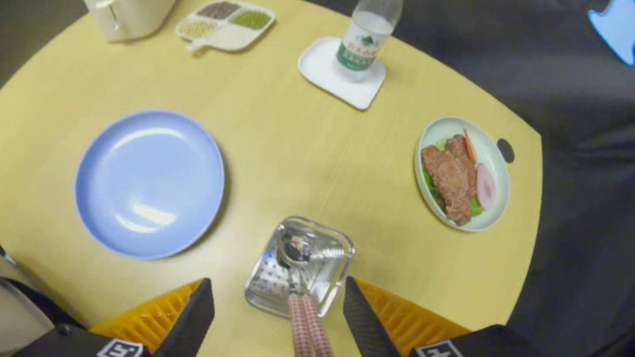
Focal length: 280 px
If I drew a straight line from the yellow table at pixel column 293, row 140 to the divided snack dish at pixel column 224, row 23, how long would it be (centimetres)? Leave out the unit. 29.7
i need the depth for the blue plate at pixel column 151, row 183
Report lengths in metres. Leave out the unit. 0.317
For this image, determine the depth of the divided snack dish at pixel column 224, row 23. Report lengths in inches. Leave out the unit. 16.4
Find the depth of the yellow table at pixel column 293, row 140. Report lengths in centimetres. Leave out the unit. 38.5
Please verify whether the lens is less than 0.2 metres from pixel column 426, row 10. No.
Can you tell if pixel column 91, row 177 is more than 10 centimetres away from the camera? Yes.
